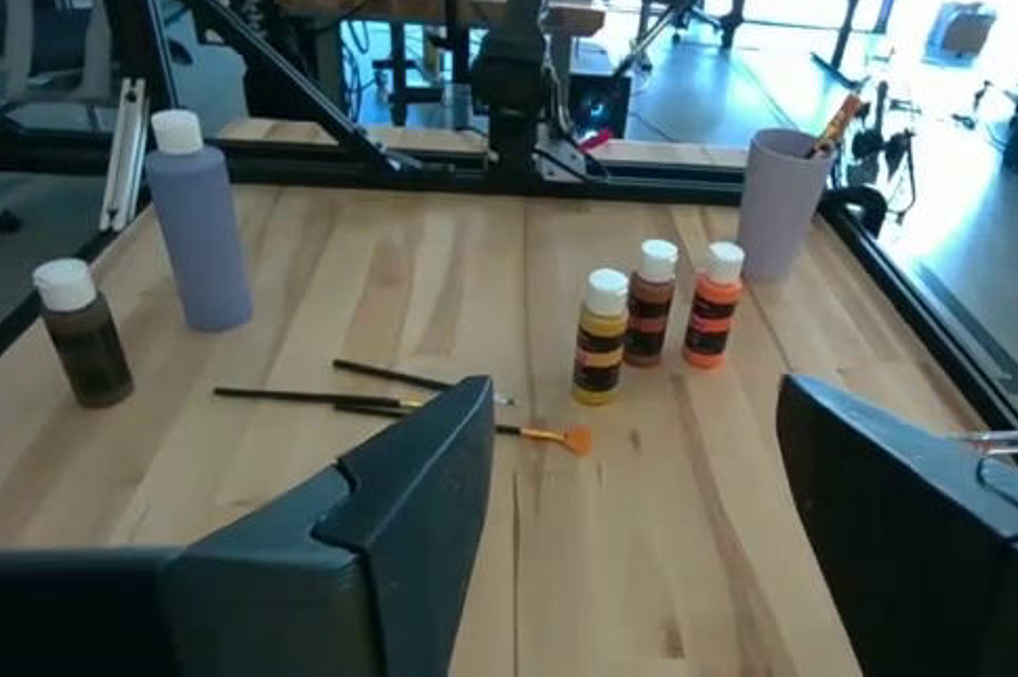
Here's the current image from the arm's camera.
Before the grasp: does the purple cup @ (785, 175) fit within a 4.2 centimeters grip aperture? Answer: No.
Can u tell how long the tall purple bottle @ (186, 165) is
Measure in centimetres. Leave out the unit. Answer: 16.7
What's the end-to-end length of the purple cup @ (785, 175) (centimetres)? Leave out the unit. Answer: 14.5
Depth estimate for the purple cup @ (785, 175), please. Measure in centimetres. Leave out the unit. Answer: 60.6
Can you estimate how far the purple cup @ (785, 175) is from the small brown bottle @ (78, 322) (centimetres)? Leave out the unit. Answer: 53.9
